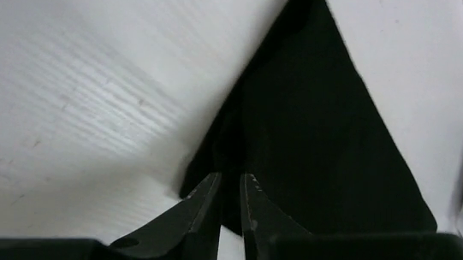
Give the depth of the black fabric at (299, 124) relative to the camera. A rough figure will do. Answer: About 24 cm
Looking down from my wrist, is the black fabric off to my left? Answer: Nope
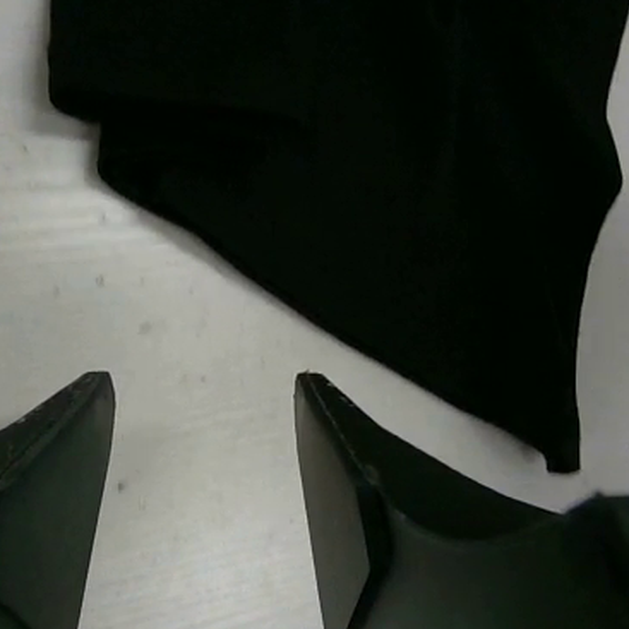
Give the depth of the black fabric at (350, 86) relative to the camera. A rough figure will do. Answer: About 24 cm
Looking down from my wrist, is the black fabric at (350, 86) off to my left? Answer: Nope
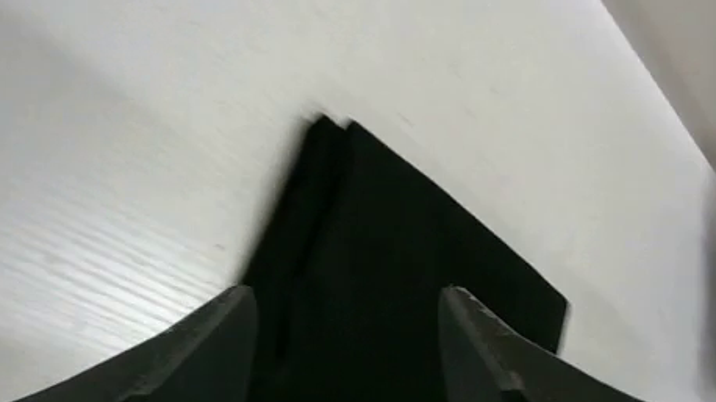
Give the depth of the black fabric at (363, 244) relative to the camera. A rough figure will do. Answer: About 31 cm
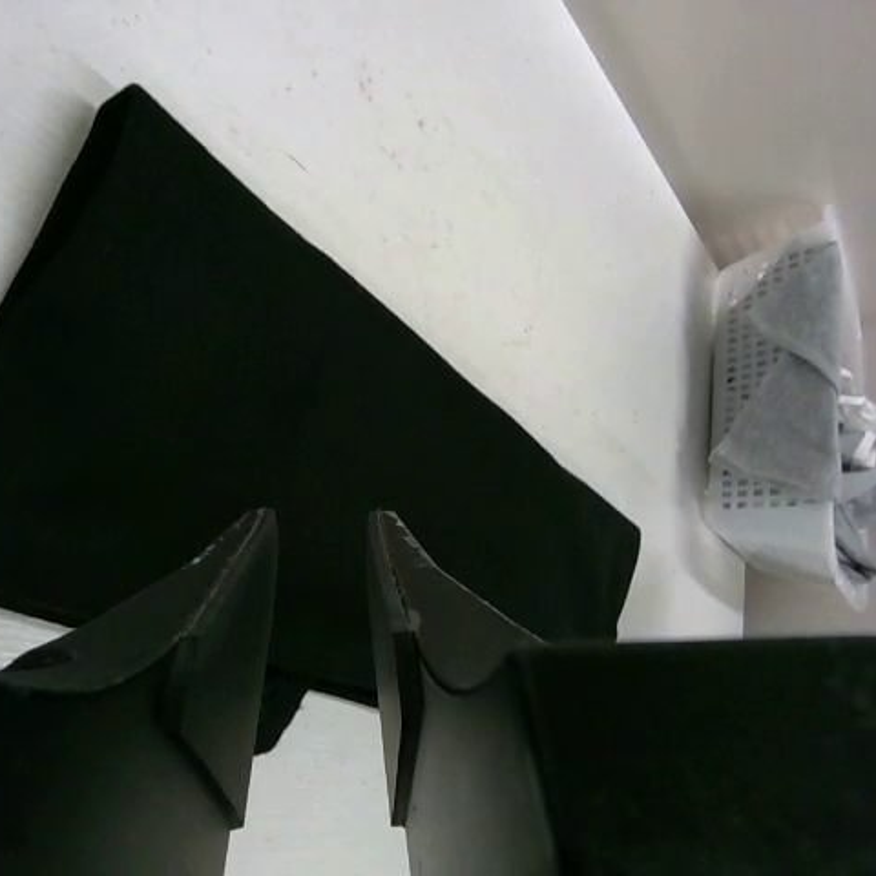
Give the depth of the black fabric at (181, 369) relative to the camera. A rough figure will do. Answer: About 24 cm
